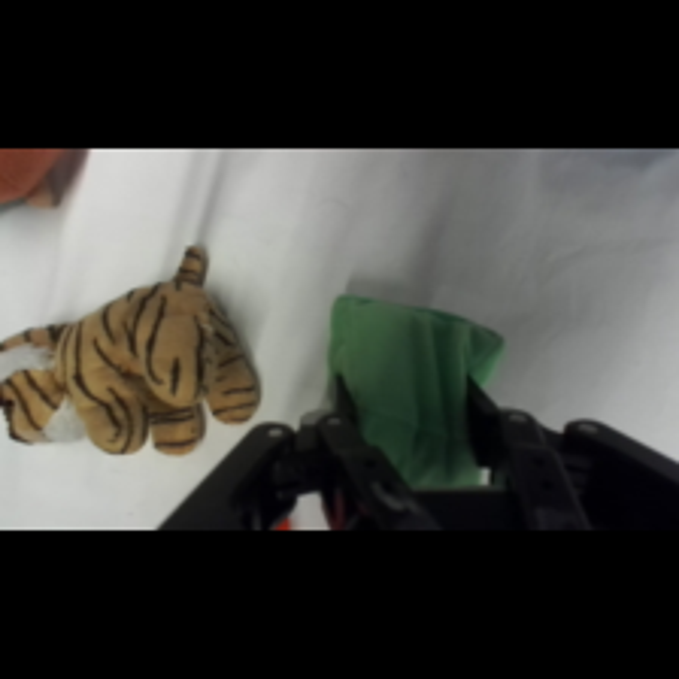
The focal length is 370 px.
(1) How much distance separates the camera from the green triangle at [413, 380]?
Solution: 14.3 cm
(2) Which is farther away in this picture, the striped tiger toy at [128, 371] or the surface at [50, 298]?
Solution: the surface at [50, 298]
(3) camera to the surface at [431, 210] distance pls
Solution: 20.8 cm
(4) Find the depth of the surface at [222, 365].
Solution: 20.6 cm
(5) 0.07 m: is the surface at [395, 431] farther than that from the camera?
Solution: yes
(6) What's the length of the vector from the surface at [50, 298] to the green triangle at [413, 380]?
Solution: 23.0 cm
